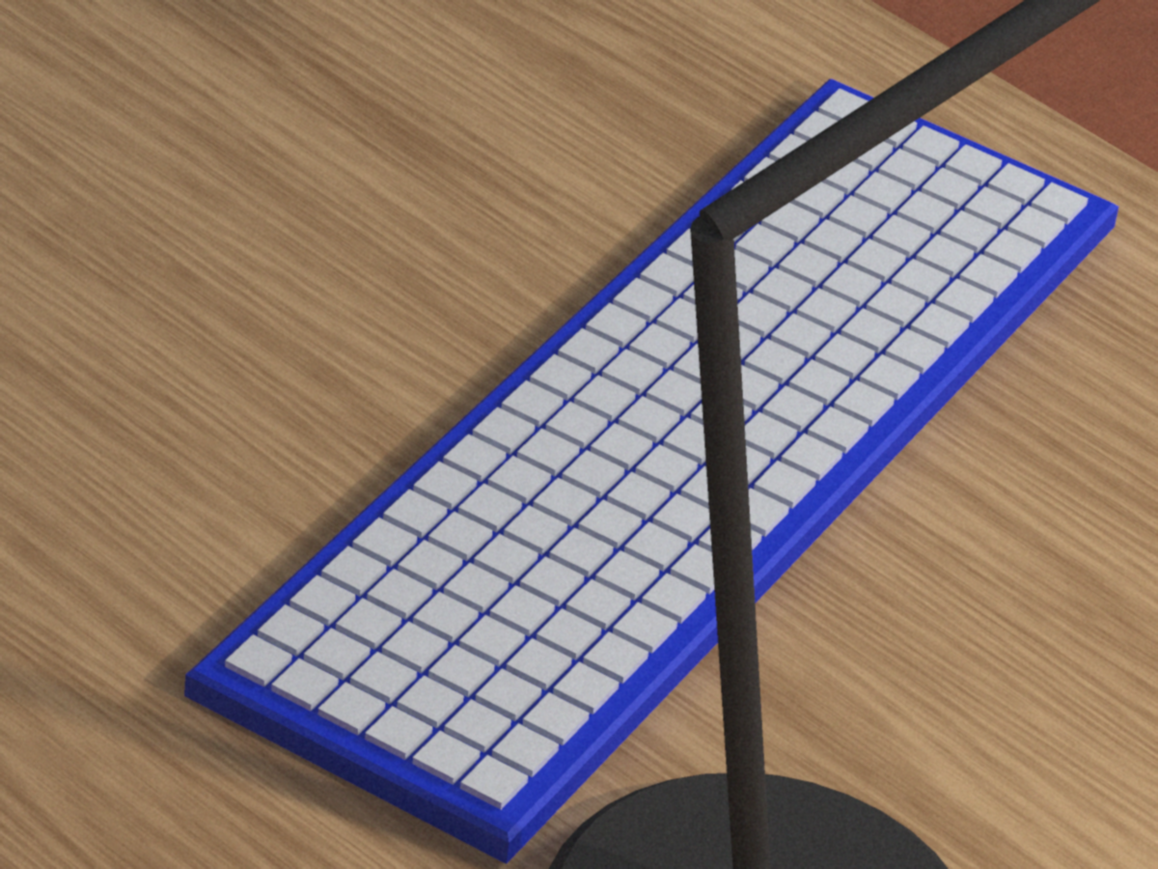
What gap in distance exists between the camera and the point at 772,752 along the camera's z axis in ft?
5.515

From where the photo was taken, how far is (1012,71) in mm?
3351

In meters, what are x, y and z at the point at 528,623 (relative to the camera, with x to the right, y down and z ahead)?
(-0.017, 0.064, 1.694)

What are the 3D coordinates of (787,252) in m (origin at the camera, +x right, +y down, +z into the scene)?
(0.079, -0.069, 1.869)

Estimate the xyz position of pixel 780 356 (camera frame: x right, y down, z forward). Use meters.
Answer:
(0.074, -0.028, 1.816)

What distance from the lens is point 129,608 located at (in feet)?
5.597

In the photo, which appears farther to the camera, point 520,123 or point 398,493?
point 520,123

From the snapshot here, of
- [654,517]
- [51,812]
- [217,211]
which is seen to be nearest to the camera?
[51,812]

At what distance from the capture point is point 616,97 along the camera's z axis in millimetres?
1957

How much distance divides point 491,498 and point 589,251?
0.171 metres

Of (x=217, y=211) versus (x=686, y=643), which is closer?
(x=686, y=643)

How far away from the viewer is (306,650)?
167.8 centimetres

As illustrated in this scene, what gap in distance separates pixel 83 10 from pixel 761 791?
569mm

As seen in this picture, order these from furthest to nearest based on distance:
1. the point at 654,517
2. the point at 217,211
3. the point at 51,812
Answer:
the point at 217,211
the point at 654,517
the point at 51,812

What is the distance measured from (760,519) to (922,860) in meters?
0.172

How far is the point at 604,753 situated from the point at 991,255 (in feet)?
1.022

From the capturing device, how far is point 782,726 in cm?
169.1

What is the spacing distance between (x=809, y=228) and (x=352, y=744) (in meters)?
0.337

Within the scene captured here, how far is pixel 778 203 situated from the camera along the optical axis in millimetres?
1373

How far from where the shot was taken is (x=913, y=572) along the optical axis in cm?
175.8

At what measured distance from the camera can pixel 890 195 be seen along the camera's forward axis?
6.222 feet

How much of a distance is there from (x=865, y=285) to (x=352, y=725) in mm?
314
